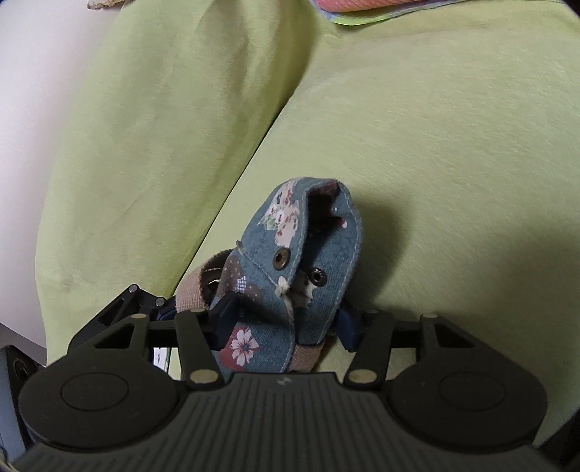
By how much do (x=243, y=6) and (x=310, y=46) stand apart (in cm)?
16.1

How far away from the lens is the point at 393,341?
9.1 centimetres

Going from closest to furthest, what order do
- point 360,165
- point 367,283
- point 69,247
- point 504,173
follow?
point 504,173
point 367,283
point 360,165
point 69,247

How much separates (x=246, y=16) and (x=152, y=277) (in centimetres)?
61.1

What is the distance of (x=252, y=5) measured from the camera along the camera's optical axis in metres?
0.35

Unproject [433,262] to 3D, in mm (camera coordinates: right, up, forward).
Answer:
(76, -13, 126)

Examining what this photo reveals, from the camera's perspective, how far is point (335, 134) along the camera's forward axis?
26.6 cm

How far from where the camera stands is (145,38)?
354 mm

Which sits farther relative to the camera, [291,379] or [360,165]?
[360,165]

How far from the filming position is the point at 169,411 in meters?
0.04

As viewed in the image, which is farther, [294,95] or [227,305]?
[294,95]

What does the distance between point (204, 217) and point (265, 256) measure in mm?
453

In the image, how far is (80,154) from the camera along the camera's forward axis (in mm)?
433

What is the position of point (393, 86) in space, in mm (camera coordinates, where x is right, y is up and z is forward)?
(103, 145, 218)

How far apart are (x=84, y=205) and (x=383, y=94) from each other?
24.21 inches

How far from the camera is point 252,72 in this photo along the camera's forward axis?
16.87 inches

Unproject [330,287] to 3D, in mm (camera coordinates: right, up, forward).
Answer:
(20, -23, 121)

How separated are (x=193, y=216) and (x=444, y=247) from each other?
0.51 metres

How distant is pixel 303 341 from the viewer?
0.12 meters

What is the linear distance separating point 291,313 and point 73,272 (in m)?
0.73

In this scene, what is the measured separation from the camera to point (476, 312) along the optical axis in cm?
9.8

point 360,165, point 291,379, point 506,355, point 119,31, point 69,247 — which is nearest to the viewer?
point 291,379
